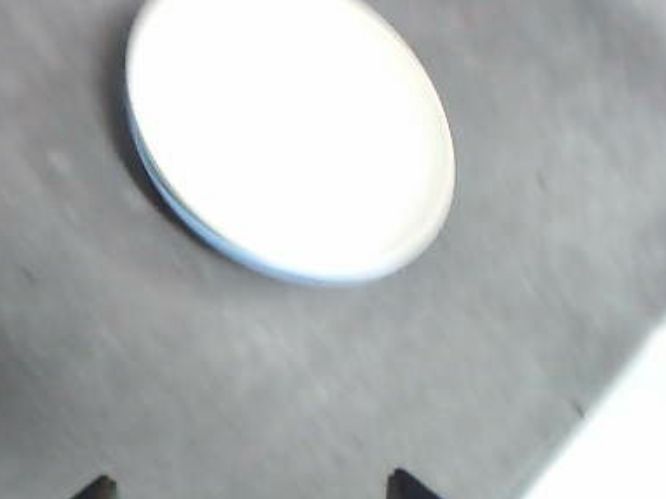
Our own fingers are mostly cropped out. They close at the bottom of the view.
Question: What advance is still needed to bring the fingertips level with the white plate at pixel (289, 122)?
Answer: The approach-axis offset between the TCP and the white plate at pixel (289, 122) is 38.1 cm.

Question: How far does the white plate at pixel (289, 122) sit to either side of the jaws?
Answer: Relative to the jaws, the side-to-side position of the white plate at pixel (289, 122) is 2.0 cm to the right.

